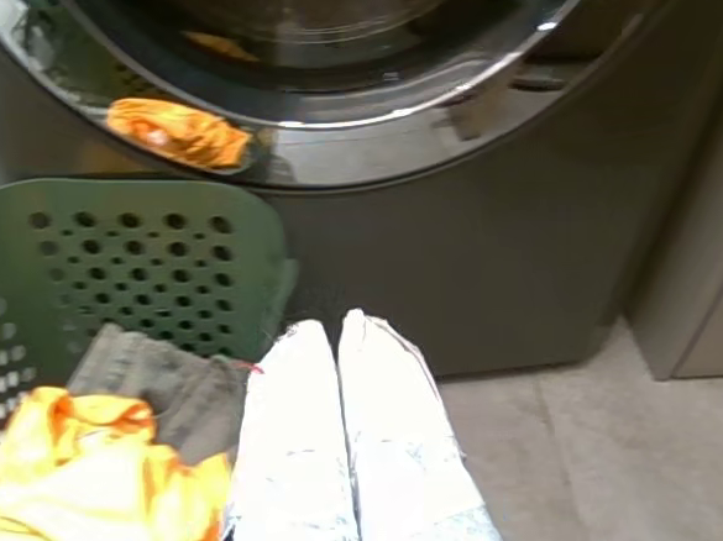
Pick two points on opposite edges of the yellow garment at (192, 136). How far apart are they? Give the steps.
Actual size ≈ 10.8 cm
Endpoints: (107, 111), (244, 152)
Size in the image = √((244 - 107)² + (152 - 111)²) = 143 px
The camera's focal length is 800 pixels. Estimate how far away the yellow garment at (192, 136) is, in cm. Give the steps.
Depth = focal length · actual size / size in the image = 800 · 10.8 / 143 = 60.4 cm
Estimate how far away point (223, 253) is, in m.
0.701
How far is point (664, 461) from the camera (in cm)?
83.1
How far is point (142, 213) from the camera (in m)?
0.678
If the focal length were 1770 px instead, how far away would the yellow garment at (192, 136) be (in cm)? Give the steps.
Depth = focal length · actual size / size in the image = 1770 · 10.8 / 143 = 133.7 cm
